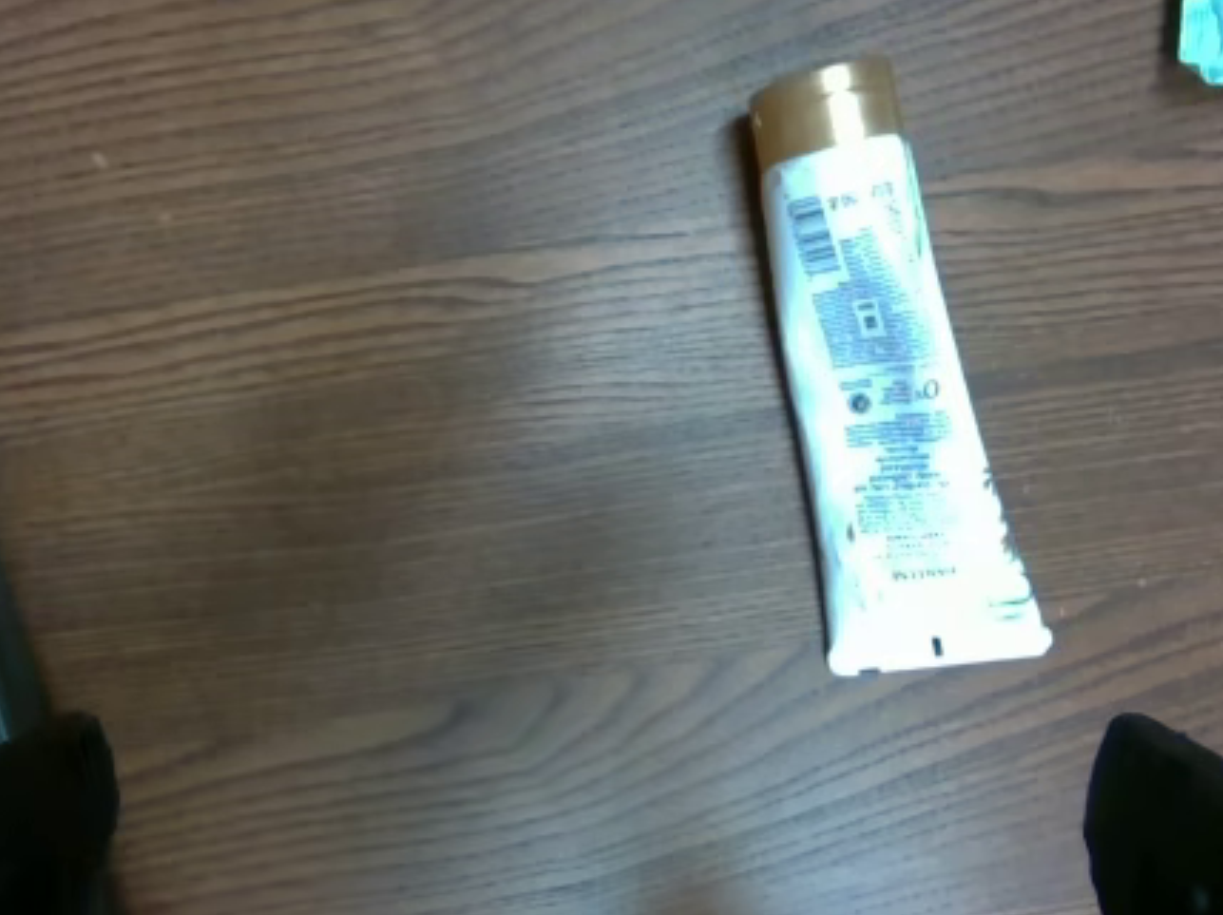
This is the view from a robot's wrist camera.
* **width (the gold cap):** 2.4 centimetres
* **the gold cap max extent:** 4.7 centimetres
